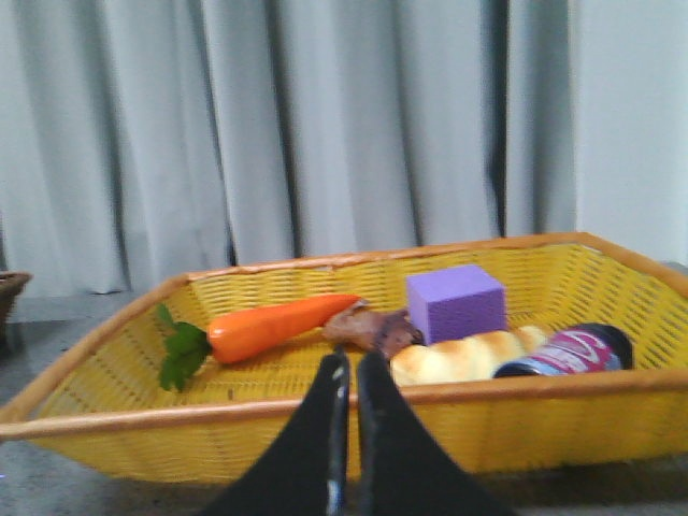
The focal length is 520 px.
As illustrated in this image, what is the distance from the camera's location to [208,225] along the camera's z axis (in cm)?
67.0

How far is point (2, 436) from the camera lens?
0.824 ft

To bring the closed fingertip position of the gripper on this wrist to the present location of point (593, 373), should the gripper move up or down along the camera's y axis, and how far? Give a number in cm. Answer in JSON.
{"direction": "down", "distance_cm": 2.2}

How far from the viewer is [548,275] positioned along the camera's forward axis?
1.569 feet

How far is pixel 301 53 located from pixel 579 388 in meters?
0.538

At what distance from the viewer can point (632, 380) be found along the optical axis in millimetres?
218

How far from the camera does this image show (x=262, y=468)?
0.237 feet

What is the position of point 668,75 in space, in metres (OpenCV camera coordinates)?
(0.337, -0.180, 0.558)

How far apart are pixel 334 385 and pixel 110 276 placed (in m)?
0.711

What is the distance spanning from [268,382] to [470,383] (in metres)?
0.211

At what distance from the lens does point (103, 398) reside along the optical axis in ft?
1.101

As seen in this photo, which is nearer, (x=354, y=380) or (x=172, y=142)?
(x=354, y=380)

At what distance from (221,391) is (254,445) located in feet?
0.479

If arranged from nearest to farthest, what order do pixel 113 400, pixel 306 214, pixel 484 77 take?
pixel 113 400, pixel 484 77, pixel 306 214

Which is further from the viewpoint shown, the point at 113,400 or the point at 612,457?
the point at 113,400

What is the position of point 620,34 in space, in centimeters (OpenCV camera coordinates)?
(28.8, -22.4, 56.2)

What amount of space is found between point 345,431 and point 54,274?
0.771 meters

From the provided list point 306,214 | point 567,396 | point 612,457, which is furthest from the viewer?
point 306,214

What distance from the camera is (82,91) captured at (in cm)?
67.7

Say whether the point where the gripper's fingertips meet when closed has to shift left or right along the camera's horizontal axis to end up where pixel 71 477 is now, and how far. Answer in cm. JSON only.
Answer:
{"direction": "left", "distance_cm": 16.6}

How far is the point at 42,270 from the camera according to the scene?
0.739 metres

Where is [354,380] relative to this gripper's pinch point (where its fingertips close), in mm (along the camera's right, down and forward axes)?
(2, 35, 147)

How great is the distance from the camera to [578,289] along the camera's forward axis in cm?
44.7

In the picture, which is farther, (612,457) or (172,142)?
(172,142)

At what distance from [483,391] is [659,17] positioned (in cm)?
51.4

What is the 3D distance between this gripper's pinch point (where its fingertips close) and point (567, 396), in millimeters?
141

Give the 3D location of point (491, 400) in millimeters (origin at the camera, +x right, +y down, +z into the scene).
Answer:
(61, 65, 225)
